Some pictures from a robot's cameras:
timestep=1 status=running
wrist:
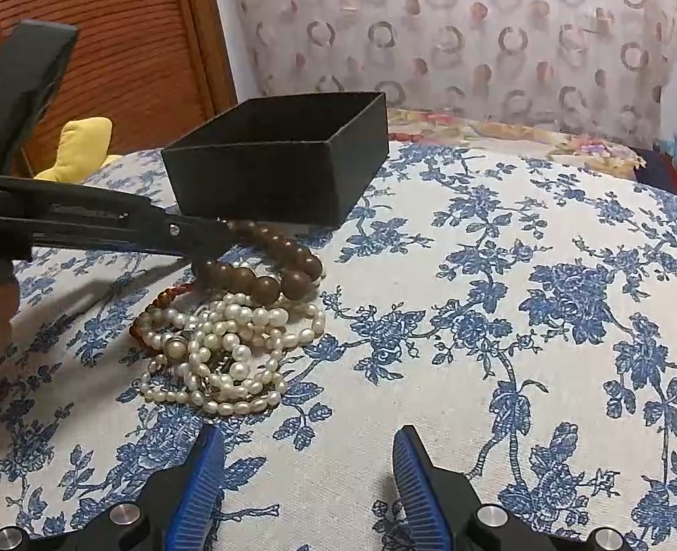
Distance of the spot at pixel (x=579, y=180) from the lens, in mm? about 289 millimeters
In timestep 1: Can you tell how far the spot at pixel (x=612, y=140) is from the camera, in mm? about 1663 millimeters
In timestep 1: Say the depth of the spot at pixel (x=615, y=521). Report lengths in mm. about 96 millimeters
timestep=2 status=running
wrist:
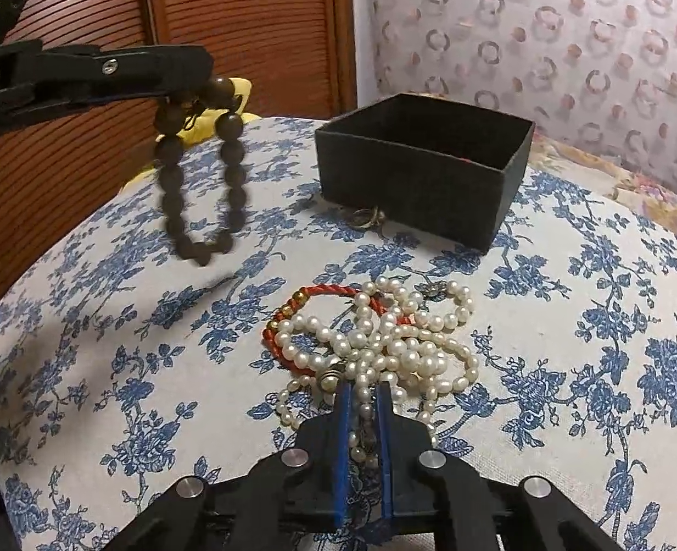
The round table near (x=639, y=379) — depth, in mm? about 116 millimeters
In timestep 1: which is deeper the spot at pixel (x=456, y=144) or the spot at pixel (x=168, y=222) the spot at pixel (x=456, y=144)
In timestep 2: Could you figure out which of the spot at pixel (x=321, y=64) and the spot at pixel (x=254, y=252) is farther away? the spot at pixel (x=321, y=64)
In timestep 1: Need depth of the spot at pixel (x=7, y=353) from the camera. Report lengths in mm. about 197 millimeters
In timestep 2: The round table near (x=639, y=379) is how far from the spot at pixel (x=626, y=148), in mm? about 2036 millimeters
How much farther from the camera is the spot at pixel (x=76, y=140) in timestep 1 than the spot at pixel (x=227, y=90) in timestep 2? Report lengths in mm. 489 millimeters
